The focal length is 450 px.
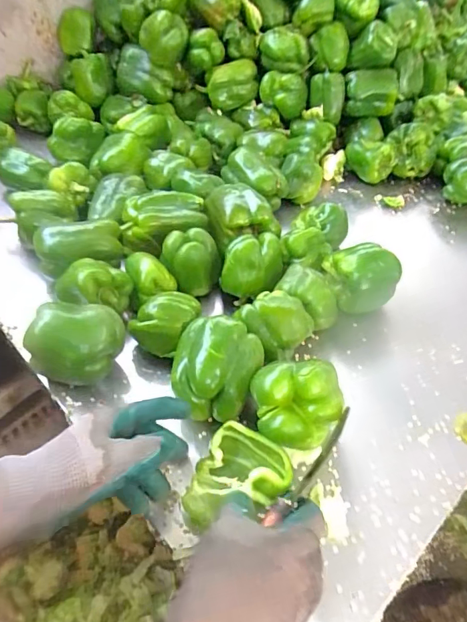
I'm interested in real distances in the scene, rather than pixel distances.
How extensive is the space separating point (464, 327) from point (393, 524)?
0.321 meters

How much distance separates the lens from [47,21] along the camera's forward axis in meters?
0.913

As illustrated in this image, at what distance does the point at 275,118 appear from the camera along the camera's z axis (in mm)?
942

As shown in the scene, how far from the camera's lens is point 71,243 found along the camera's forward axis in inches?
23.18

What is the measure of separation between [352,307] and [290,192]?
0.944 ft

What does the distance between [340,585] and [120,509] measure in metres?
0.415

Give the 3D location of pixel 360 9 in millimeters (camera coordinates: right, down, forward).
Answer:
(266, -630, 934)

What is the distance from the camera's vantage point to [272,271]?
613 mm

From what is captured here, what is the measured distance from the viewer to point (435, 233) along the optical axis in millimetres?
810

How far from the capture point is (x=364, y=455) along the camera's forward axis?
1.604 feet

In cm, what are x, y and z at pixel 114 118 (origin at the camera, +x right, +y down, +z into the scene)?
(-22.9, -37.2, 86.5)

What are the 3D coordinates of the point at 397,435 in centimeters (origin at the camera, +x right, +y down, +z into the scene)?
(18.6, 14.1, 50.7)

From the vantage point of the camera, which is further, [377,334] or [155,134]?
[155,134]

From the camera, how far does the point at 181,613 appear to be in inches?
11.57

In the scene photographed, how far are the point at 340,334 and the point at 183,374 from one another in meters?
0.246

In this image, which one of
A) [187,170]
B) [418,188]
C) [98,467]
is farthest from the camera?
[418,188]

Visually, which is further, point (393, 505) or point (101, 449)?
point (393, 505)

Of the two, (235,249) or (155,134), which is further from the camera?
(155,134)

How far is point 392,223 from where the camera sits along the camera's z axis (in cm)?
82.2

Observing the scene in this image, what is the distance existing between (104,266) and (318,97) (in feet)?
2.070

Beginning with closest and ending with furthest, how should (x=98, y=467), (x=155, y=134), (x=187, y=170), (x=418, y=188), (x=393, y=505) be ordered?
(x=98, y=467) < (x=393, y=505) < (x=187, y=170) < (x=155, y=134) < (x=418, y=188)

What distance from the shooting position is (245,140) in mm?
831

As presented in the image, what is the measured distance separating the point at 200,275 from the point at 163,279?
52 millimetres
